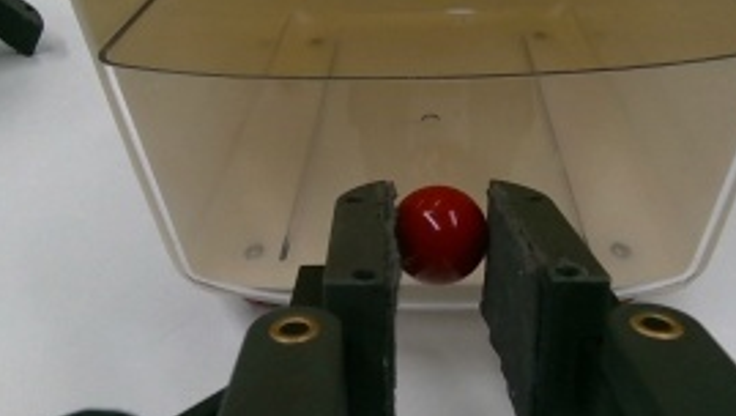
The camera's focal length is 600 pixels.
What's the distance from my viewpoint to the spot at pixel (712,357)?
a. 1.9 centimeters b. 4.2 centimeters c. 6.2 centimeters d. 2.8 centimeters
c

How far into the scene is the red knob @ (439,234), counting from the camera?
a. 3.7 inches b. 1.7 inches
a

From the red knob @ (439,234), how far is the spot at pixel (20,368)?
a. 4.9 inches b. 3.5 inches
a

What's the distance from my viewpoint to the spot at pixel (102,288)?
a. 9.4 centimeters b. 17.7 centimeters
b

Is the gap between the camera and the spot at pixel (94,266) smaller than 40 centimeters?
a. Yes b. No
a

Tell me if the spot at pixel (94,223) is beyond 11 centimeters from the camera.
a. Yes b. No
a

